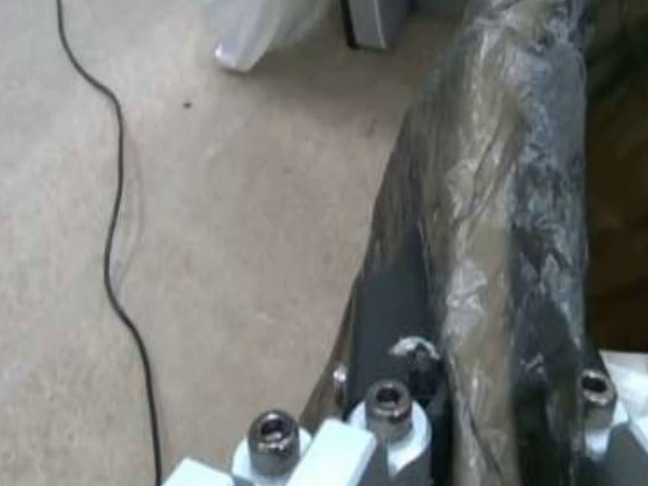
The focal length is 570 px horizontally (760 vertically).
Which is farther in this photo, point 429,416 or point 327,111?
point 327,111

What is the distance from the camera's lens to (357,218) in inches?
27.34

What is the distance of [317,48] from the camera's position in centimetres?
89.9

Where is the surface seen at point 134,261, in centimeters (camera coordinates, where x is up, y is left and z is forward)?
(-1.7, 23.3, 73.5)

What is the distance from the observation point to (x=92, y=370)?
2.161ft

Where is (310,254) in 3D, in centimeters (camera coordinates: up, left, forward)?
(-1.0, 1.4, 68.1)

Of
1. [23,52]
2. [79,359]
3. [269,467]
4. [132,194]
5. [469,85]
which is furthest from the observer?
[23,52]

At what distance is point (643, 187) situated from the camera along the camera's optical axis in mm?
201

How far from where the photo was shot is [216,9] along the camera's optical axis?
842 millimetres

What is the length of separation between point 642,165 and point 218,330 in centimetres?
51.7

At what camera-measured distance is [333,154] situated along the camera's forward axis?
0.764 metres

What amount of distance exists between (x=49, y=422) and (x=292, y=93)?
0.452 meters

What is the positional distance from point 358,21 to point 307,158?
7.28 inches

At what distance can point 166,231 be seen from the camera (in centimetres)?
75.1

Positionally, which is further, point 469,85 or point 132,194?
point 132,194

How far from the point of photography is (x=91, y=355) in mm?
669

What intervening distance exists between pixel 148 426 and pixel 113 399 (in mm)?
55

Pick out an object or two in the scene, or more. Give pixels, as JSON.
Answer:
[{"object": "bin", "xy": [517, 169]}]
